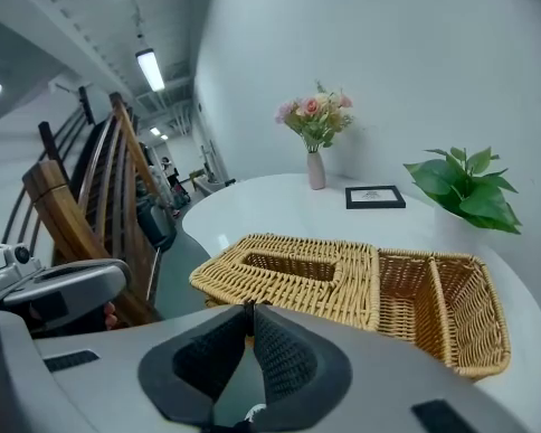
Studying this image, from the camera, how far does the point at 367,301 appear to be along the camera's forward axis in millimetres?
132

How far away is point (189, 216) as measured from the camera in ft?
2.293

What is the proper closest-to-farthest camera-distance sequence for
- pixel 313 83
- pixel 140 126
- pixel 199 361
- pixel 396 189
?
pixel 199 361, pixel 396 189, pixel 313 83, pixel 140 126

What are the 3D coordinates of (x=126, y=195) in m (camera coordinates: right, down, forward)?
(-1.684, -0.269, 1.588)

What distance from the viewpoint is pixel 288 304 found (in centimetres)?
14.8

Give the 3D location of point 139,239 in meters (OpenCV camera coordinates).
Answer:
(-1.456, 0.256, 1.550)

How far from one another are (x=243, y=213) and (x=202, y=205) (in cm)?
30.9

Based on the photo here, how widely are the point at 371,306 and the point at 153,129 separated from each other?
17.200 ft

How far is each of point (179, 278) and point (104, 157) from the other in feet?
5.003

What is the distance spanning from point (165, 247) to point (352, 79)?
99.52 inches

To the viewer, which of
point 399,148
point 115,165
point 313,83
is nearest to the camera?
point 399,148

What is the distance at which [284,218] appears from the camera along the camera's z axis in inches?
19.06

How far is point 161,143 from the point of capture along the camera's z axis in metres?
3.803

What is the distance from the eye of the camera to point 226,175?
10.249 ft

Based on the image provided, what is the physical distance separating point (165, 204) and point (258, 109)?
2373 millimetres

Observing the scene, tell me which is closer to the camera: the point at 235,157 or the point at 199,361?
the point at 199,361

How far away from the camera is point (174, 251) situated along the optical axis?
79.06 inches

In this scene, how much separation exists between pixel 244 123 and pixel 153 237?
72.48 inches

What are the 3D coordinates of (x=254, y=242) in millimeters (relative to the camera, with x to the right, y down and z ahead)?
(-24, 38, 248)

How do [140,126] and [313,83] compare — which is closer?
[313,83]

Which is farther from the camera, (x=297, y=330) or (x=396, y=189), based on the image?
(x=396, y=189)

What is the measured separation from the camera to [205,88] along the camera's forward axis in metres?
1.918

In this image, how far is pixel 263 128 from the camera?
1052 mm
